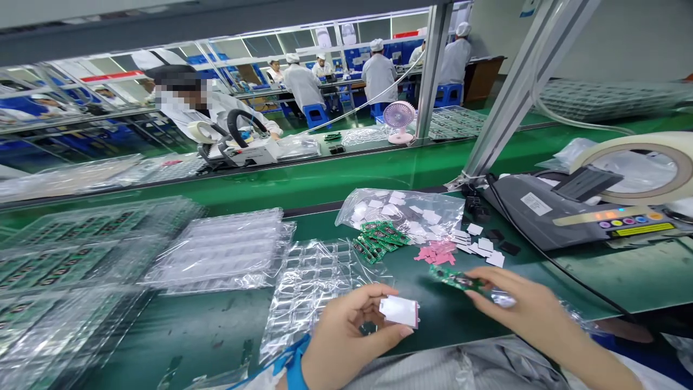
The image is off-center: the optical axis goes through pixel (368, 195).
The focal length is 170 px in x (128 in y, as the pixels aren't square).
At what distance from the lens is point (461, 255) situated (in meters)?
0.342

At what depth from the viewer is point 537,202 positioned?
309 millimetres

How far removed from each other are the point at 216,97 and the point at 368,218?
4.344 feet

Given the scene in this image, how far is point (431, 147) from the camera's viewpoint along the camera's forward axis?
2.479 ft

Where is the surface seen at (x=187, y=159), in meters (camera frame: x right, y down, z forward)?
(-0.969, -0.257, 0.920)

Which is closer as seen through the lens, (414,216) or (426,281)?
(426,281)

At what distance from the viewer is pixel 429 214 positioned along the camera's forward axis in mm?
421

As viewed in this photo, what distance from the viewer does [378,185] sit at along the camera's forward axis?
92.3 cm

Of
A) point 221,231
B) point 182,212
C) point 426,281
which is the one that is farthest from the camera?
point 182,212

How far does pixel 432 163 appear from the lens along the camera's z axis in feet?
2.711

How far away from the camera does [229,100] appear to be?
100.7 cm

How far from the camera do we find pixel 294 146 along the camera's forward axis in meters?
0.843

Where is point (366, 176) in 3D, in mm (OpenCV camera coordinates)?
(-4, -131, 884)

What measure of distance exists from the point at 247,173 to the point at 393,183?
0.688 m

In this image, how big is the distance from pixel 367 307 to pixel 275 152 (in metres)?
0.808

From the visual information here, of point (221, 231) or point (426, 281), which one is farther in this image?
point (221, 231)

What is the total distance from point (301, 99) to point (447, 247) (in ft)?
11.592

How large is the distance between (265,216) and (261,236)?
0.233ft

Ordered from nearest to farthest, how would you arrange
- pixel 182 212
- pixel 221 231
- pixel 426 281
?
1. pixel 426 281
2. pixel 221 231
3. pixel 182 212

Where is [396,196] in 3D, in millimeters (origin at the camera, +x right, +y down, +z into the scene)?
(81, 4, 480)

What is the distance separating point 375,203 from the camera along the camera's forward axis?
1.442 feet

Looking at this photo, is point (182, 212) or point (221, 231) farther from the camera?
point (182, 212)

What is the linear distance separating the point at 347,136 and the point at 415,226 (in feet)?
2.460
